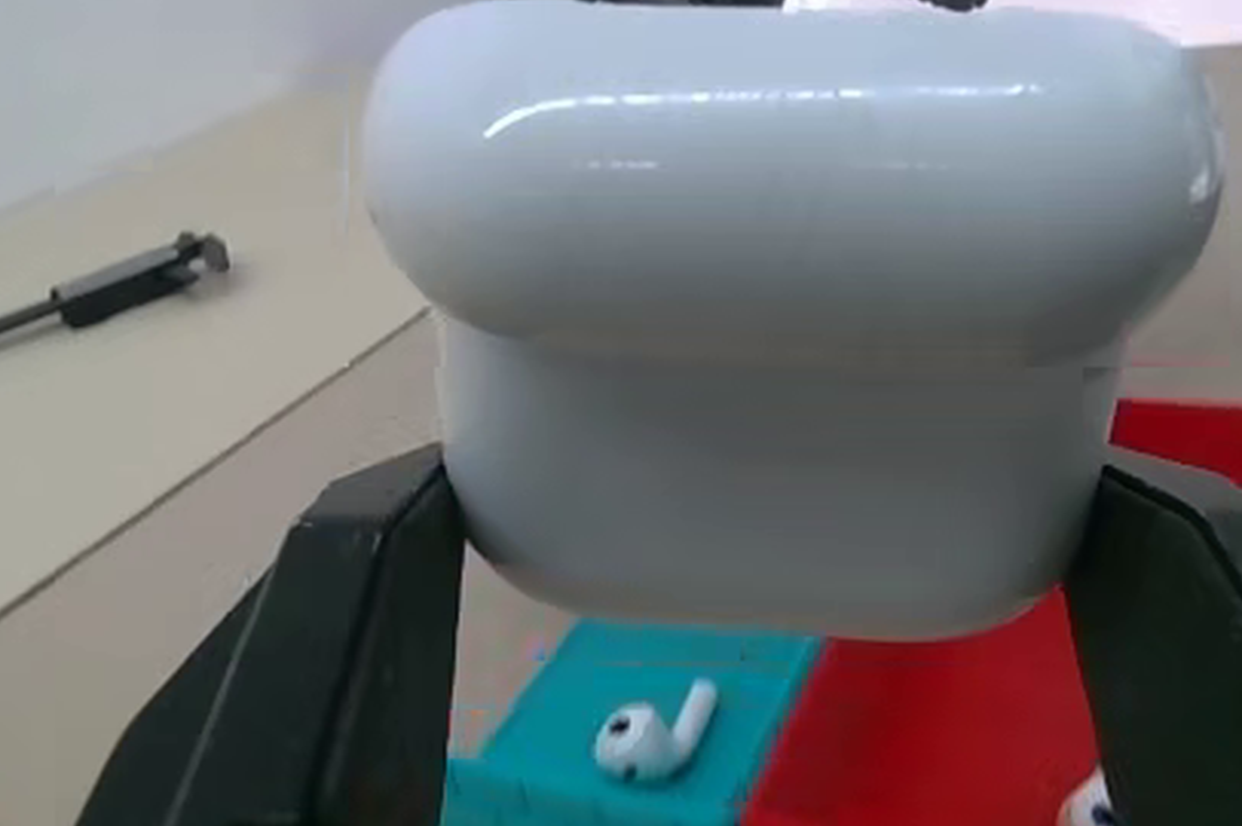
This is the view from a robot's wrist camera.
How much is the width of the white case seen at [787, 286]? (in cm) roughly 4.2 cm
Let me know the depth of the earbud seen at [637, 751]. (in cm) Around 22.4 cm.
